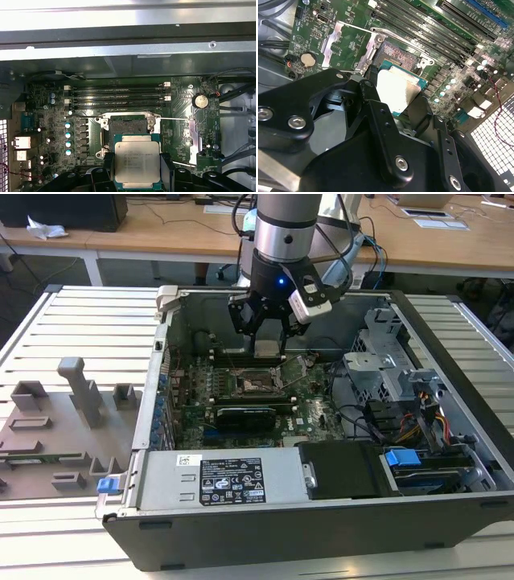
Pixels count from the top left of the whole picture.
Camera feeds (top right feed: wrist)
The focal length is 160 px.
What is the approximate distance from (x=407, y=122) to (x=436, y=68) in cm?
11.2

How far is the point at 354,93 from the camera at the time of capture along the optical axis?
0.345 feet

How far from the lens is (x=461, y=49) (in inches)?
8.63

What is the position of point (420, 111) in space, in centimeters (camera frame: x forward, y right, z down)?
(13.4, 3.0, 1.4)

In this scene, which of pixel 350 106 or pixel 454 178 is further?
pixel 350 106

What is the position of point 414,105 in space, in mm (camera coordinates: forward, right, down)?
(147, 27, 10)

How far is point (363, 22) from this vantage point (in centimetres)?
20.4

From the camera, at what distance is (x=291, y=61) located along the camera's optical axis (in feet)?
0.721

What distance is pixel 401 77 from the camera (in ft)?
0.450

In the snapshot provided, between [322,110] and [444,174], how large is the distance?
0.075 meters

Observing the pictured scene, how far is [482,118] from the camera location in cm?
25.0

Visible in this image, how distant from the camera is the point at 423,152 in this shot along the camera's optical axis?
8.5 centimetres

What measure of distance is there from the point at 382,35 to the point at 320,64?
3.97 inches

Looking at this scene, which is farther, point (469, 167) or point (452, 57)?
point (452, 57)

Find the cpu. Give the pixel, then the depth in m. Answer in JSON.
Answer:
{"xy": [398, 90], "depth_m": 0.144}

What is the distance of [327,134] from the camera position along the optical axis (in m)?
0.200

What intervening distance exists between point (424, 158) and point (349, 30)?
0.187 m

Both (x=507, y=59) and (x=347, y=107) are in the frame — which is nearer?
(x=347, y=107)
